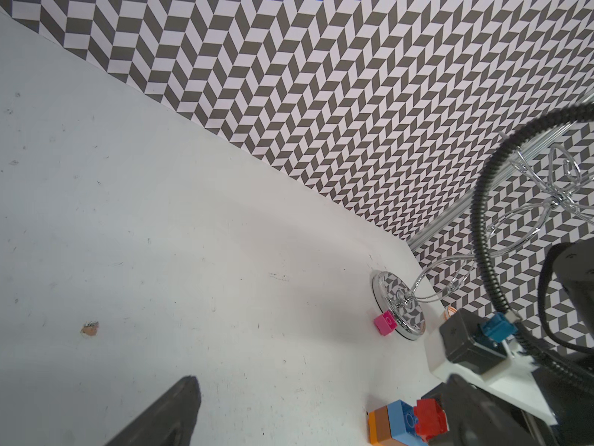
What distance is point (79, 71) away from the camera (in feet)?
1.234

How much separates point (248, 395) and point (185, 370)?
6.2 cm

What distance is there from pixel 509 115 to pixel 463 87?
0.193 metres

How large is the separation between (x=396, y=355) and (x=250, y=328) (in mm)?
281

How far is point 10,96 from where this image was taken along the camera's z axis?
285 mm

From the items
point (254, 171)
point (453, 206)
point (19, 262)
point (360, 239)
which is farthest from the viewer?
point (453, 206)

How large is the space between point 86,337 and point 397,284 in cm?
52.2

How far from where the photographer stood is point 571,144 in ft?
2.133

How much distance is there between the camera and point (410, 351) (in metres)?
0.445

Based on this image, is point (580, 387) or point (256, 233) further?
point (256, 233)

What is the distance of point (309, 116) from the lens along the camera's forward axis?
0.530 metres

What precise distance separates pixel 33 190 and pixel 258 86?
0.356 meters

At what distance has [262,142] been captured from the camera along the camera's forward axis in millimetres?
543

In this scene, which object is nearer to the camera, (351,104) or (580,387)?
(580,387)

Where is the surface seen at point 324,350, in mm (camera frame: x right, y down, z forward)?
(38, 160, 321)

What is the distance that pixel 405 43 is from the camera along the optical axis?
0.484m

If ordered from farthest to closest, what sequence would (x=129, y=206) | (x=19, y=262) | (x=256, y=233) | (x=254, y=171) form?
(x=254, y=171) > (x=256, y=233) > (x=129, y=206) > (x=19, y=262)

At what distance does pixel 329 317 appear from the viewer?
36.9 centimetres

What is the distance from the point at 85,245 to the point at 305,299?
0.257m

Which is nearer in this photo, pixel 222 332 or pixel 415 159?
pixel 222 332

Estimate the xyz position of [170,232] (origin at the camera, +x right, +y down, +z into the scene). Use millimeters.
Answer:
(-146, 12, 295)

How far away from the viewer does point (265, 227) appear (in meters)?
0.416

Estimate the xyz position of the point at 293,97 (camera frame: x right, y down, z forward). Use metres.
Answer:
(-0.004, -0.226, 0.501)
